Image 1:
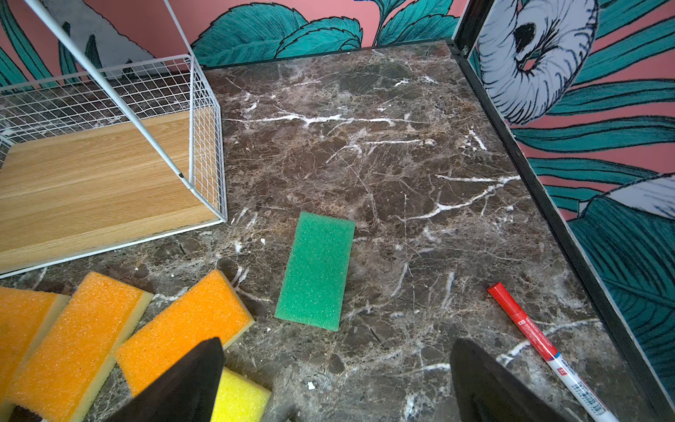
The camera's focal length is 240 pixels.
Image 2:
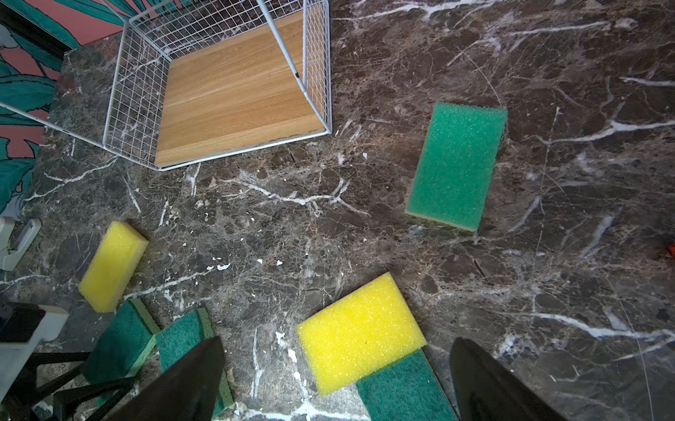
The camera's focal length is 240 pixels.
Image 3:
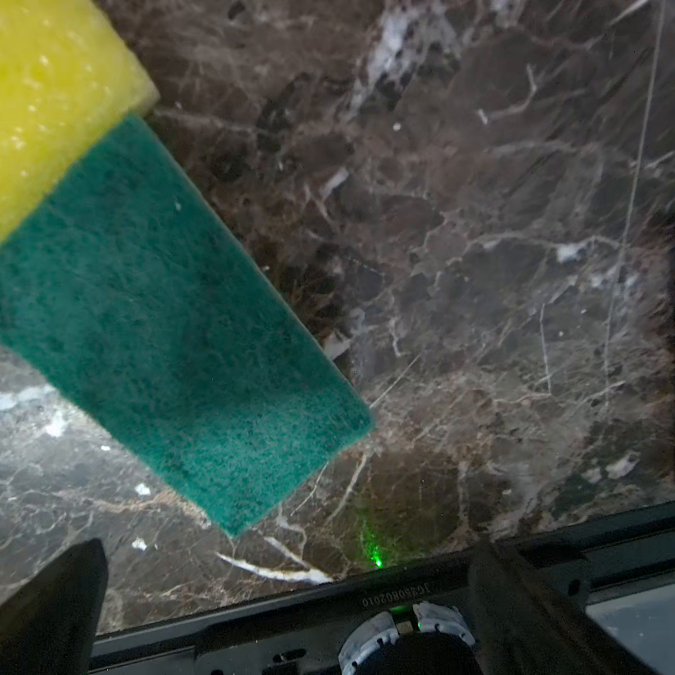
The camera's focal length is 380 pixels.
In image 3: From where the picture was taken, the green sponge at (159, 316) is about 115 millimetres away.
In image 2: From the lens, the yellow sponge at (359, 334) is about 232 millimetres away.
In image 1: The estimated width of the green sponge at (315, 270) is 68 millimetres.
